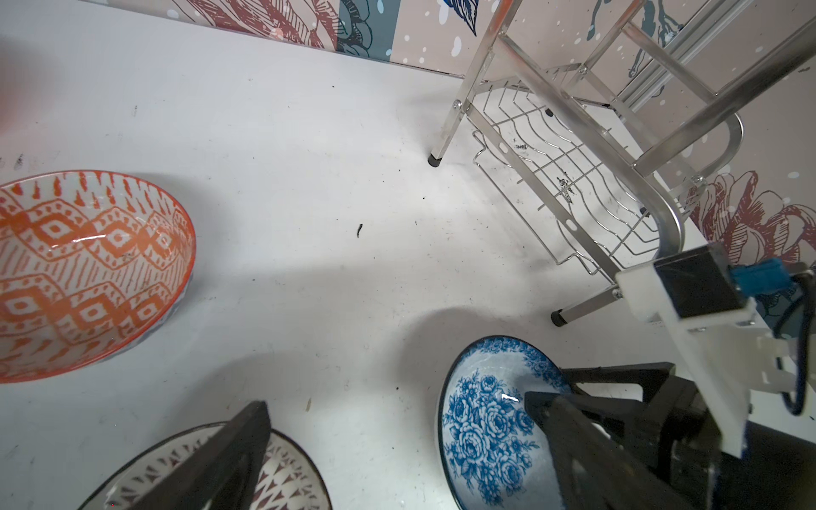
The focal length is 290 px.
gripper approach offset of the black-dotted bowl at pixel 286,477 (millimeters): 31
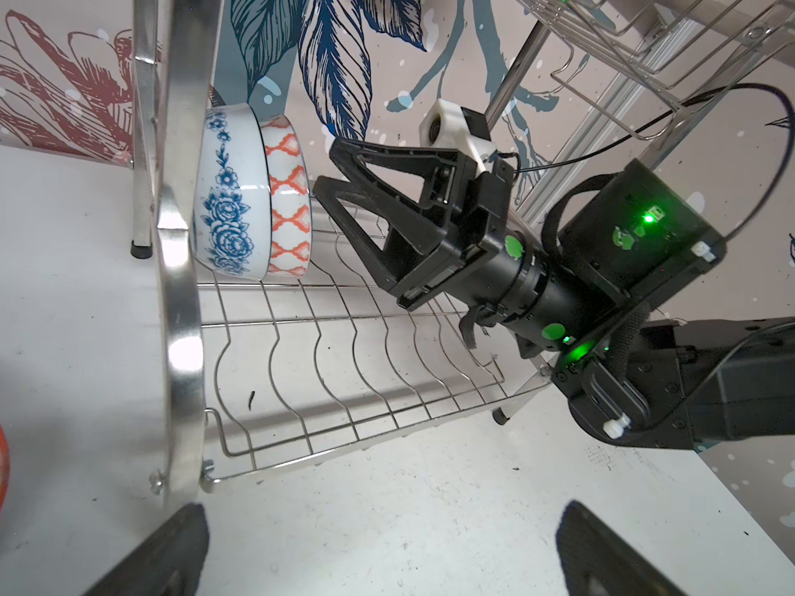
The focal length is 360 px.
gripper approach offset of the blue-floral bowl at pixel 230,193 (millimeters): 162
